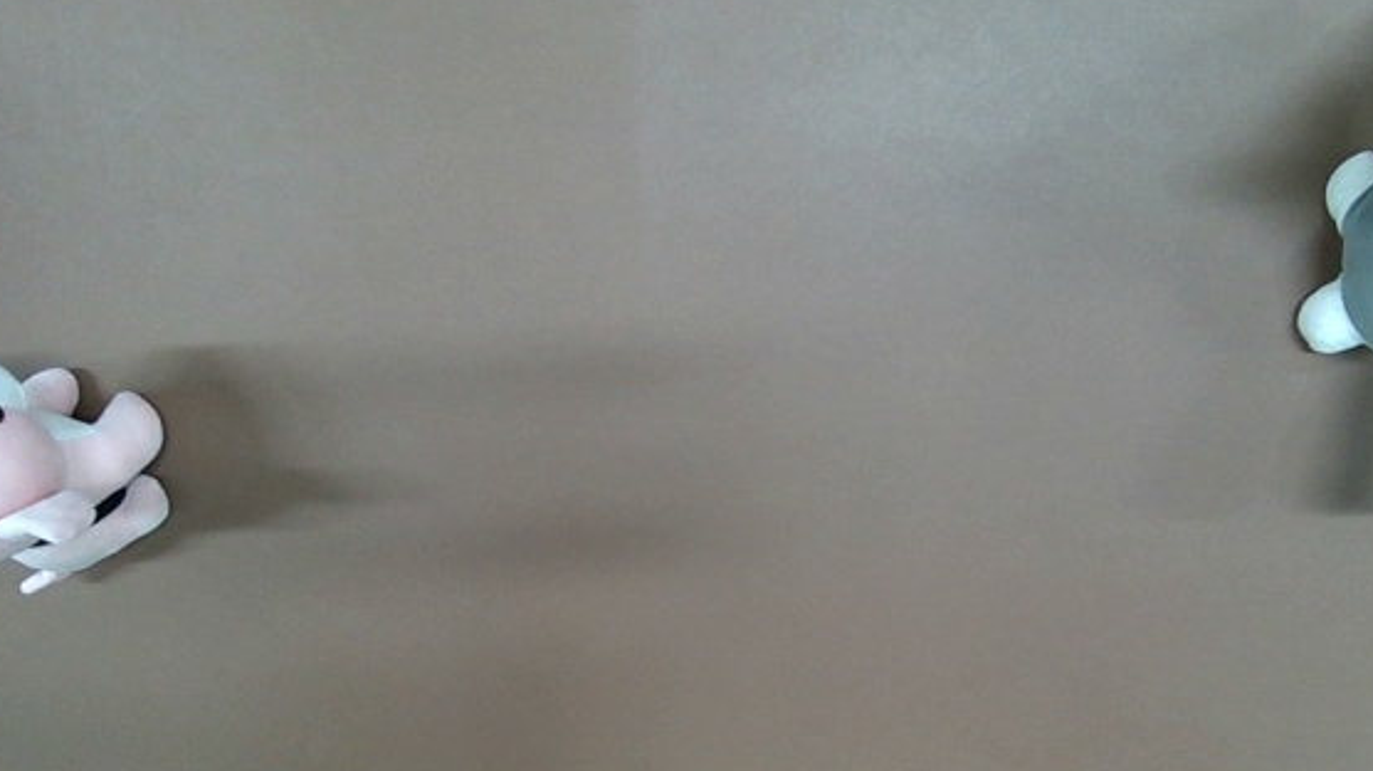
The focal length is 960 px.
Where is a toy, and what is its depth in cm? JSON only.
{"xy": [50, 492], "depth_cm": 50.6}
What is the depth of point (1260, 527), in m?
0.606
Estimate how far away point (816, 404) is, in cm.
59.2
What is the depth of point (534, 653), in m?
0.649
